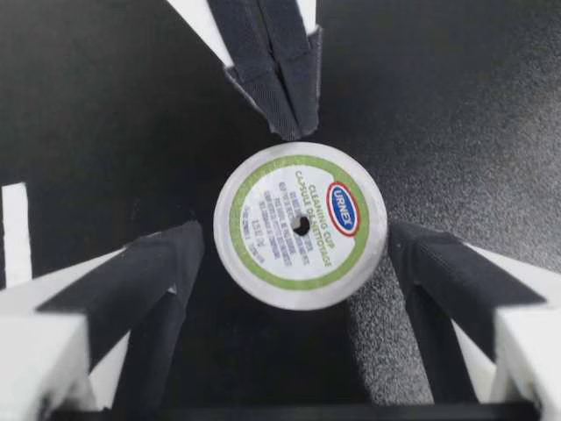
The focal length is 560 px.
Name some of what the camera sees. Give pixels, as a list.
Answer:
- capsule (300,224)

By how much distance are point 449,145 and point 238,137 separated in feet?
0.249

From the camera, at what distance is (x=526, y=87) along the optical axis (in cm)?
20.8

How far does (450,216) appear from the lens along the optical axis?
0.637ft

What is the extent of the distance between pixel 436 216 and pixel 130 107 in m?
0.117

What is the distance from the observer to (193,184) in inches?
7.76

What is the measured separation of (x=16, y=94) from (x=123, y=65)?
0.040m

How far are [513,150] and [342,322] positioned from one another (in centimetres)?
8.7

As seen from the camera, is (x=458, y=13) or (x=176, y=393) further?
(x=458, y=13)

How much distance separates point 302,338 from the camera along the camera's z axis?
0.183 metres

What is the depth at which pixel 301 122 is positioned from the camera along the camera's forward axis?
17.0 cm

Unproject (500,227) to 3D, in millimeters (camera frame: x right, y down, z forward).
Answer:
(70, 7, 193)

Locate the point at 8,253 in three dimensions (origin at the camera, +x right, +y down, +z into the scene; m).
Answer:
(-0.099, 0.016, 0.190)

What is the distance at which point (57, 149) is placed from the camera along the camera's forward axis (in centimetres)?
20.0

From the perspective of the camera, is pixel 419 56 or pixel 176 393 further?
pixel 419 56

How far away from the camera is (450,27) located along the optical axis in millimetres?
215

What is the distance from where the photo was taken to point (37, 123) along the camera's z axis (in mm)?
203
